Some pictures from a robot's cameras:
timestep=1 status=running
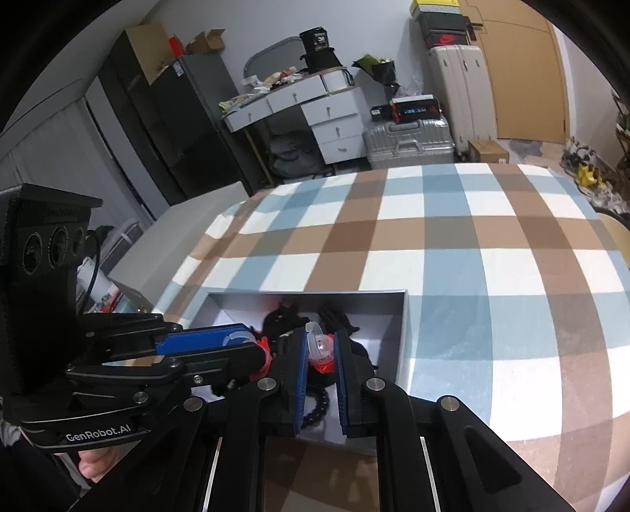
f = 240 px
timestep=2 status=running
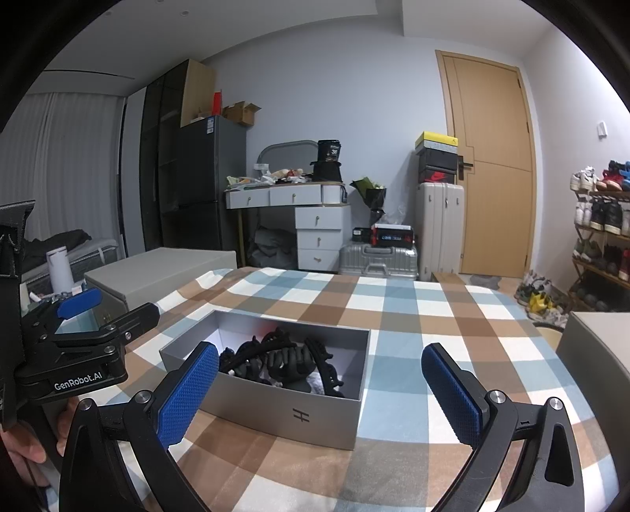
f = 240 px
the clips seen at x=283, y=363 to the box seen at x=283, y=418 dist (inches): 2.3
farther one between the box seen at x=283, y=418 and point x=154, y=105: point x=154, y=105
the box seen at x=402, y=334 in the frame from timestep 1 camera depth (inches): 4.8
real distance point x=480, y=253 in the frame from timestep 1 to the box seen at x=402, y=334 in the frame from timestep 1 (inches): 6.3
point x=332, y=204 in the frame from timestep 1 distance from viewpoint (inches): 15.1
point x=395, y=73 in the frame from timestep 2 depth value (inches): 59.8
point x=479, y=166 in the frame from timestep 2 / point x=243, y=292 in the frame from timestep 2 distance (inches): 82.5
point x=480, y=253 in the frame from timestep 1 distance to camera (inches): 8.3
